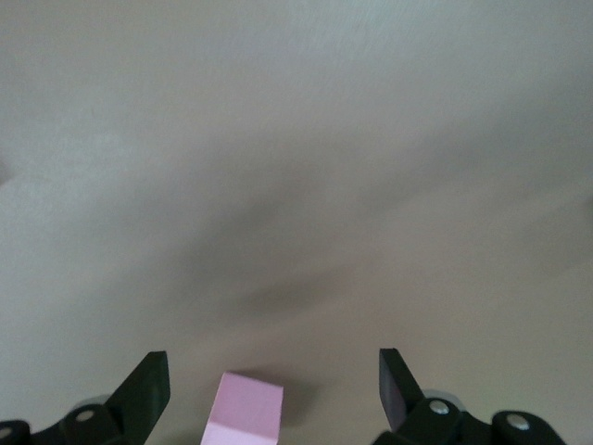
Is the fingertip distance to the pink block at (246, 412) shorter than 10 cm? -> nope
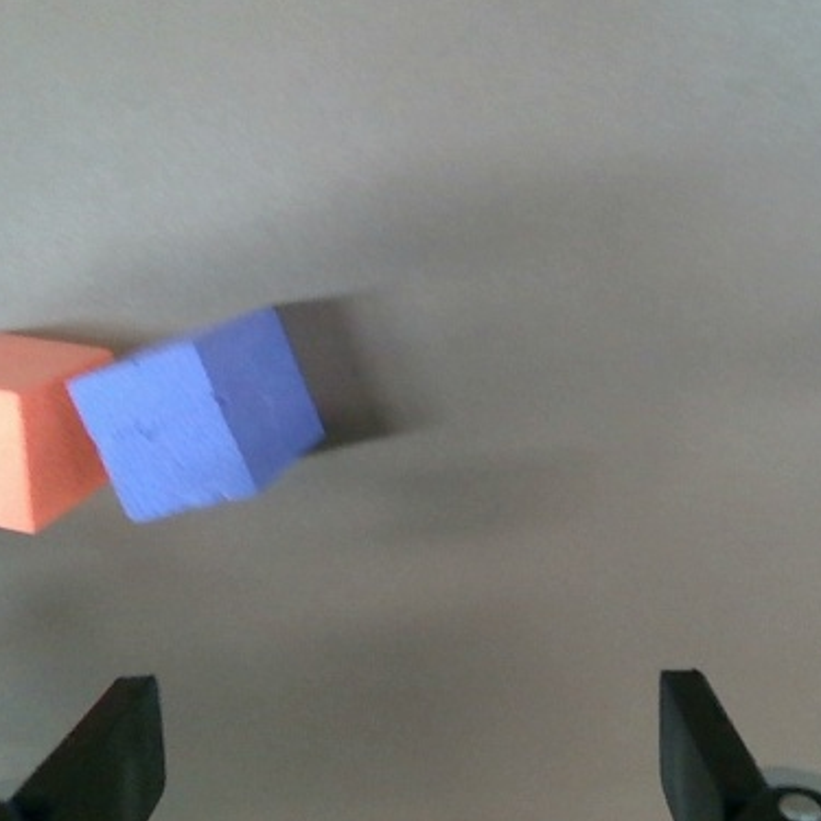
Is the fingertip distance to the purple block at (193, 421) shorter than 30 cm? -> yep
